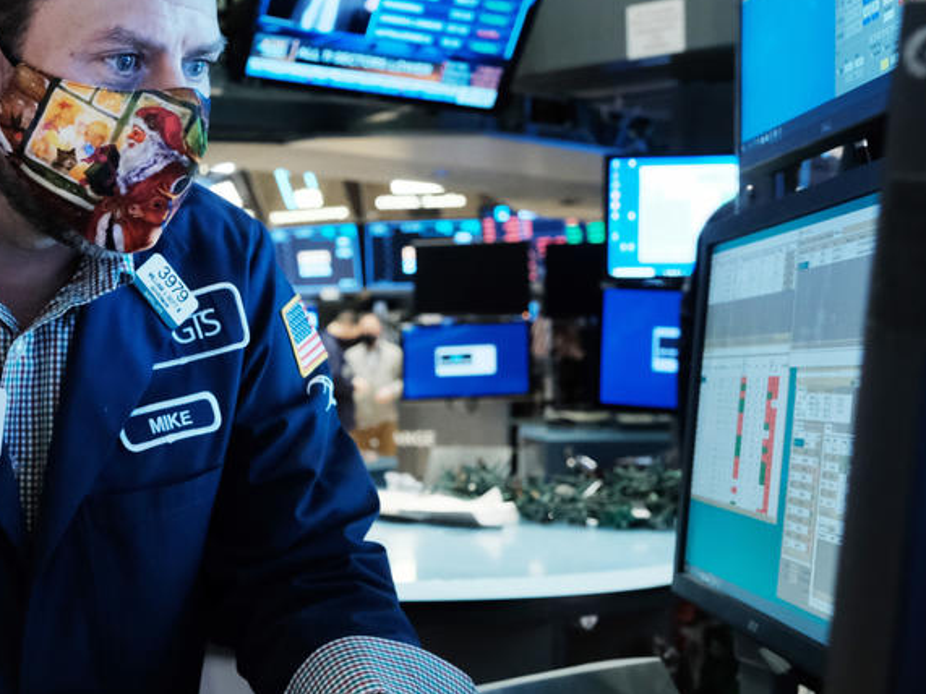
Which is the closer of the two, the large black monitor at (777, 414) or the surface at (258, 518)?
Closer: the large black monitor at (777, 414)
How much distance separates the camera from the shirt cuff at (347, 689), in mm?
Somewhere near 1371 mm.
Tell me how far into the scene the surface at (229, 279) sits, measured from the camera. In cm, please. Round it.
Maybe 161 cm.
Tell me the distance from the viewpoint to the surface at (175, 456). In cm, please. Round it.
I'd say 154 cm.
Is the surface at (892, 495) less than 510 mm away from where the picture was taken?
Nope
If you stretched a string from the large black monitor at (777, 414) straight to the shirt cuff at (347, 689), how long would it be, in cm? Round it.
About 33 cm.
